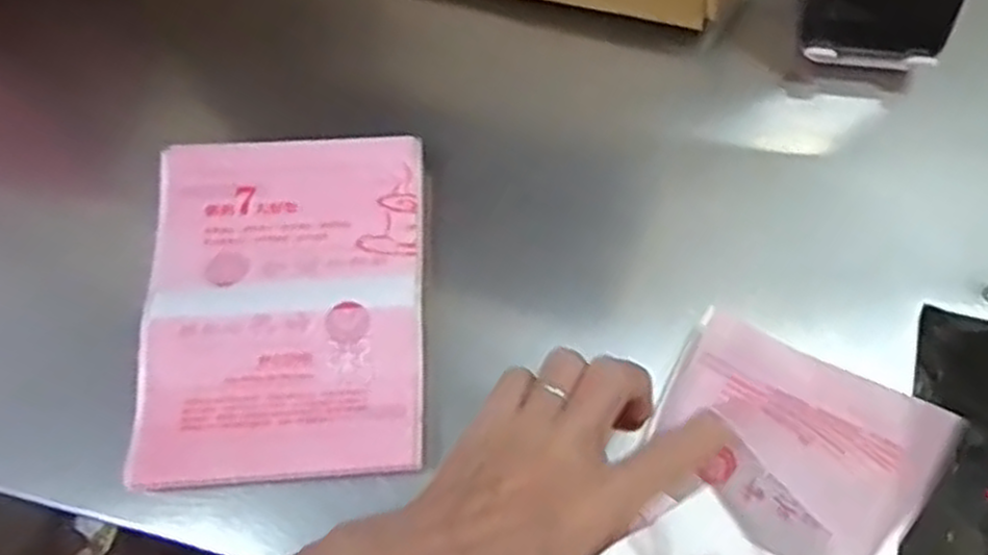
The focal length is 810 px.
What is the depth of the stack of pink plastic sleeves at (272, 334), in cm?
37.3
